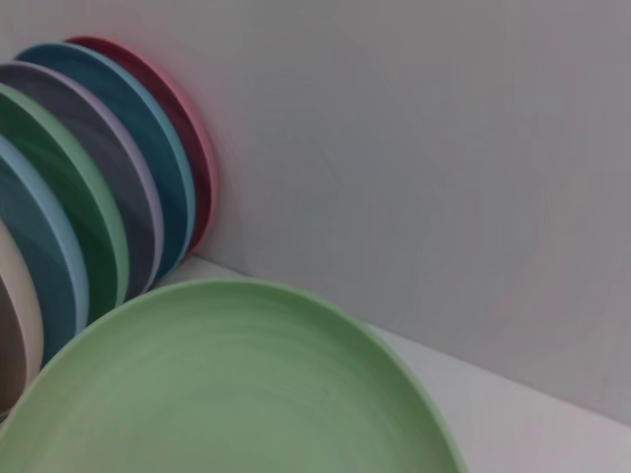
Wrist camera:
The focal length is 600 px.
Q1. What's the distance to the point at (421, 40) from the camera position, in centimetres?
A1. 34.6

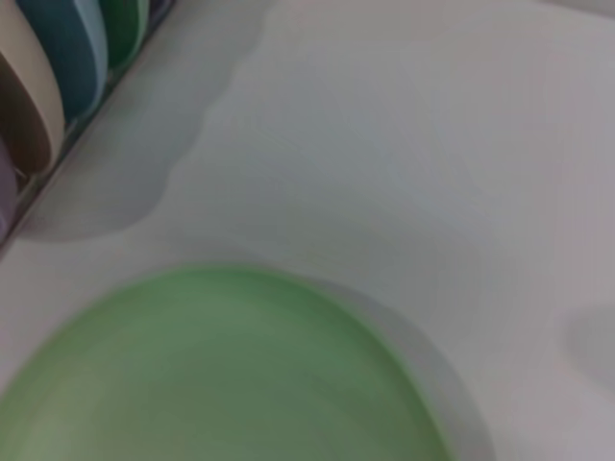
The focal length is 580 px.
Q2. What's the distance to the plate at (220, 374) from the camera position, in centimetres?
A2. 27.4

